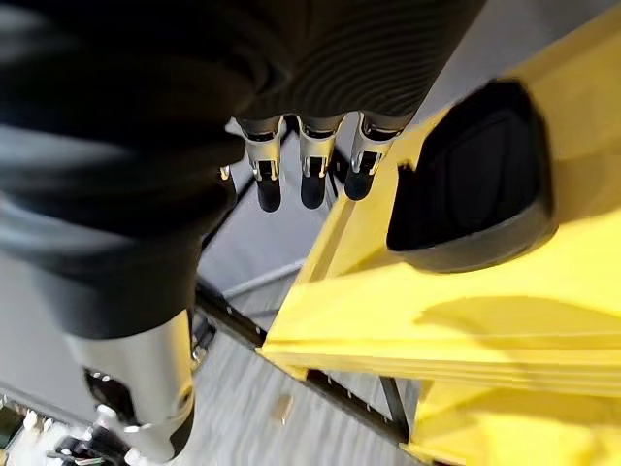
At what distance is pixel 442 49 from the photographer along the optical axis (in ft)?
0.221

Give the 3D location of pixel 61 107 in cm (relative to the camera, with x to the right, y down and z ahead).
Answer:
(-3.1, -1.9, 4.1)

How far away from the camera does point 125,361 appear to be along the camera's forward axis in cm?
7.1

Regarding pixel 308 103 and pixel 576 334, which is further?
pixel 576 334

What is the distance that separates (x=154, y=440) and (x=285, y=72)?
0.337 feet

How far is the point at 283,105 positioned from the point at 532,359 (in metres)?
0.177

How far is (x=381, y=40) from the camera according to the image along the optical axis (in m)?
0.062

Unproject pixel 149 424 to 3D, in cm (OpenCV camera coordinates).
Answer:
(-4.0, 4.9, 8.5)

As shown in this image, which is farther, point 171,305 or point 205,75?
point 171,305

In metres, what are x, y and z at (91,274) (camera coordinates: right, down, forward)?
(-0.036, 0.005, 0.055)

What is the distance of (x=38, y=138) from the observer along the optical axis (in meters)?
0.043

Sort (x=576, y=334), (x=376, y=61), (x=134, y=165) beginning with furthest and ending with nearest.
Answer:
(x=576, y=334) > (x=376, y=61) > (x=134, y=165)

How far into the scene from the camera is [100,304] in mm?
60

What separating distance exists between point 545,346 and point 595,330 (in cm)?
2.3

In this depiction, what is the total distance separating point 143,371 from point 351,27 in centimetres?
8.8

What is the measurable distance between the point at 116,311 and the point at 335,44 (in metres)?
0.069

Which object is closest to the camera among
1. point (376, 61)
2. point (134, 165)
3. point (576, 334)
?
point (134, 165)

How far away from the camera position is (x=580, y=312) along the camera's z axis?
152 mm

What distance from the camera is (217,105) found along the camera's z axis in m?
0.053

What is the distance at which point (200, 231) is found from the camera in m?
0.062

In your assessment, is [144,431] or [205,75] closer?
[205,75]

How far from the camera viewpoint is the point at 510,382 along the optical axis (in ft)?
0.587
